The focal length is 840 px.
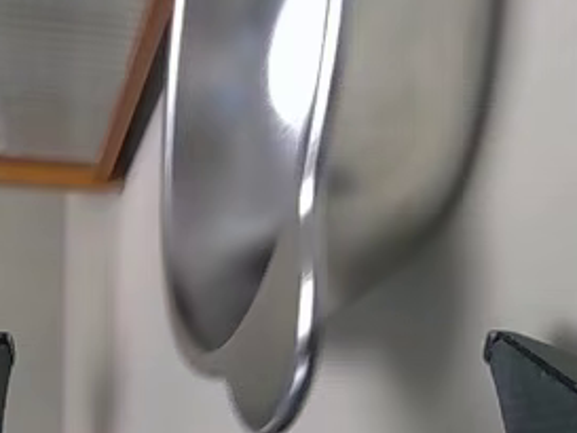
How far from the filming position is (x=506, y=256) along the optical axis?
14.2 cm

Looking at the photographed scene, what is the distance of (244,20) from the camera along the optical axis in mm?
238

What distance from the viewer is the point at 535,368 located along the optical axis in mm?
99

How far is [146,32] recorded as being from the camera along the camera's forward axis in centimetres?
39.9

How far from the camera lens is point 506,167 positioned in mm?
144

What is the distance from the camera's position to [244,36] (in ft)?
0.783
